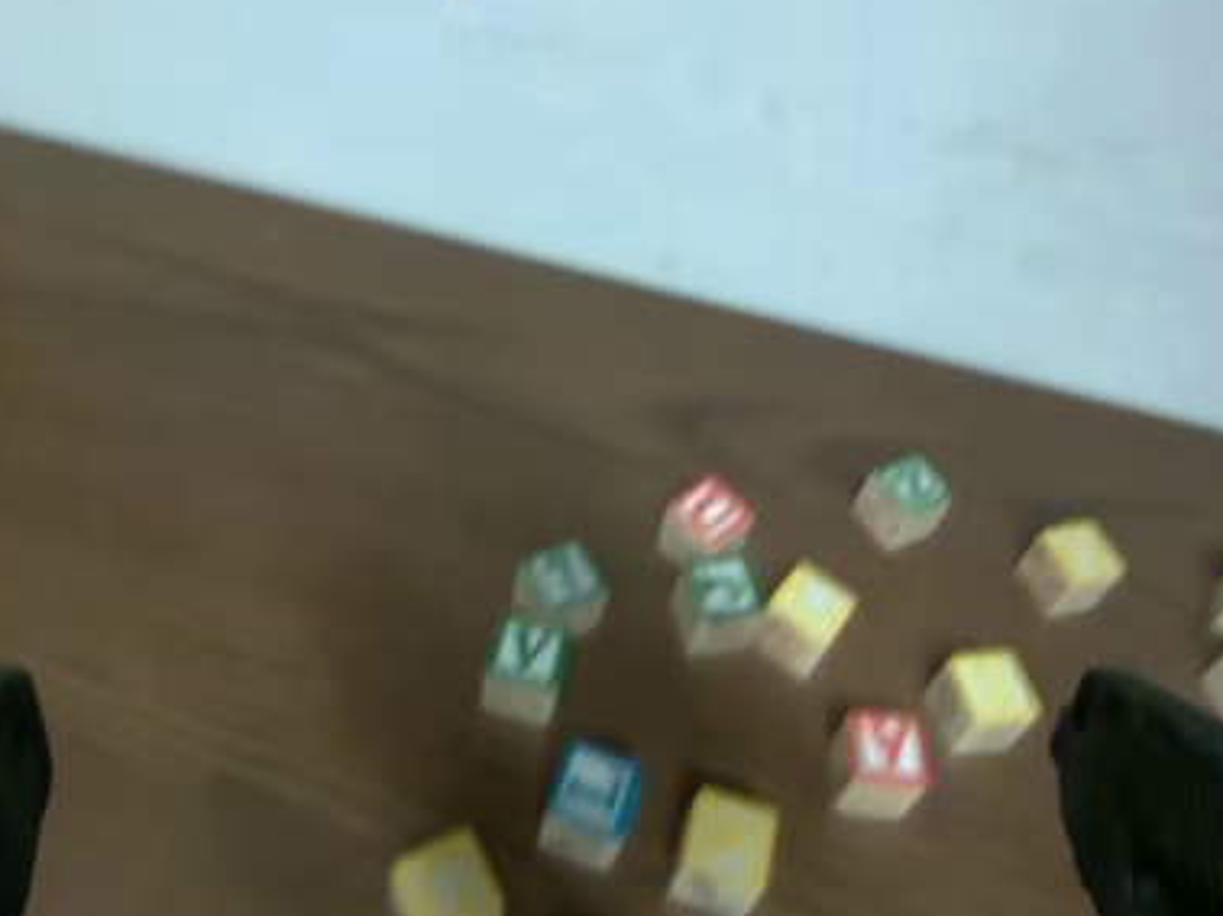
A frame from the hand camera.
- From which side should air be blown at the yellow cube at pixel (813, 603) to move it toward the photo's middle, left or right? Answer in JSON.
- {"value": "right"}
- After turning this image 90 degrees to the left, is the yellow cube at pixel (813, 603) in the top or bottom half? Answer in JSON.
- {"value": "top"}
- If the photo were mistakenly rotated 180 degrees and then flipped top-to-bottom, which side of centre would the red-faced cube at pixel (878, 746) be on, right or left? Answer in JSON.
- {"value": "left"}
